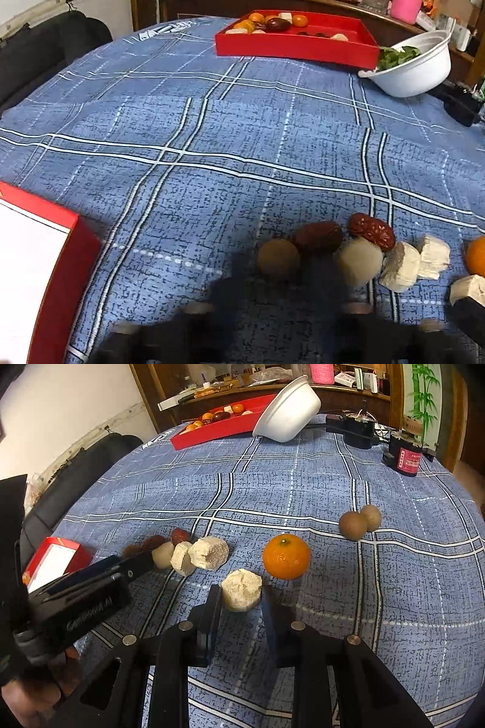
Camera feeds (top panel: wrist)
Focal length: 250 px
1. The brown round fruit at pixel (278, 259) — depth, in metres?
0.113
2. Does the width of the brown round fruit at pixel (278, 259) exceed 0.04 metres? Return a boolean.
false
